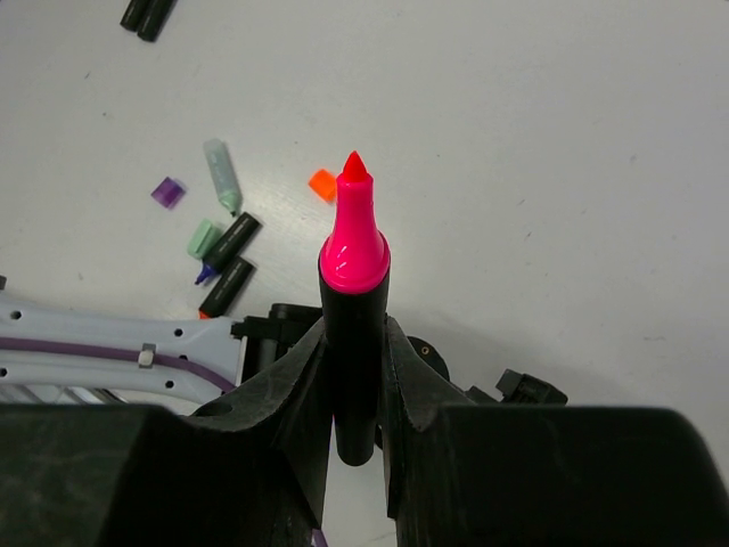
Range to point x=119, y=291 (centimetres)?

52.9 cm or so.

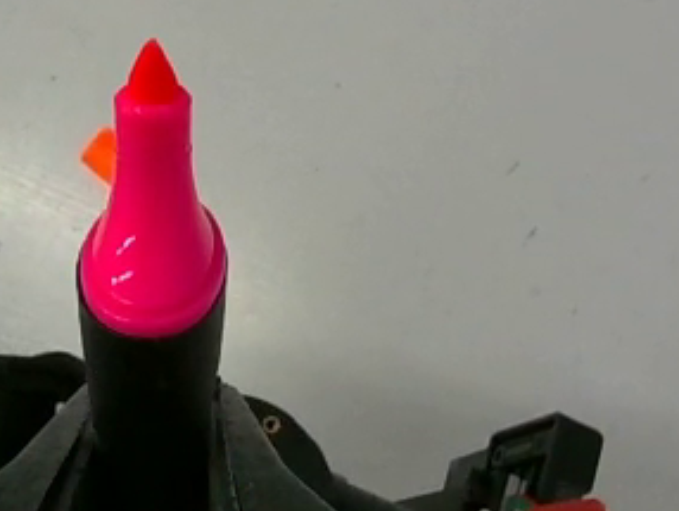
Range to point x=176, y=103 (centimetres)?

9.4 cm or so.

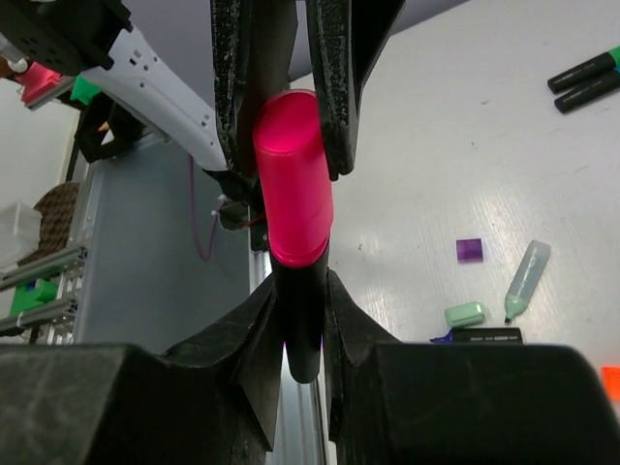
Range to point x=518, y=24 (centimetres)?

58.5 cm or so.

